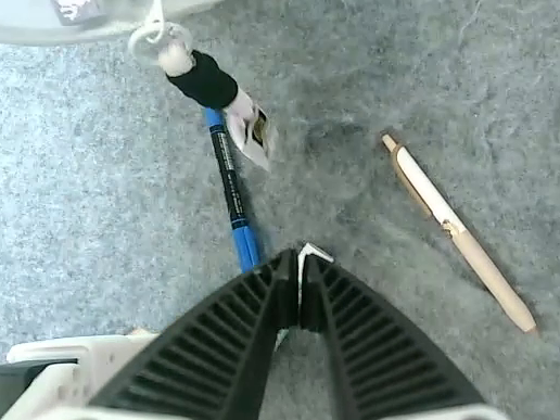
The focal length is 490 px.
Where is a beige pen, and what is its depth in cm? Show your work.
Pixel: (454, 234)
Edge pixels: (382, 136), (532, 331)
Span in pixels = sqrt((532 - 382)^2 + (331 - 136)^2) = 246 px
True span ≈ 14.2 cm
Depth = focal length * true span / span in pixels = 490 * 14.2 / 246 = 28.3 cm
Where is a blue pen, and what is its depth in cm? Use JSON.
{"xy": [231, 202], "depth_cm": 32.3}
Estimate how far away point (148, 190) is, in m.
0.352
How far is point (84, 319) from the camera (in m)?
0.349
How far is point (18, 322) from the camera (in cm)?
36.2
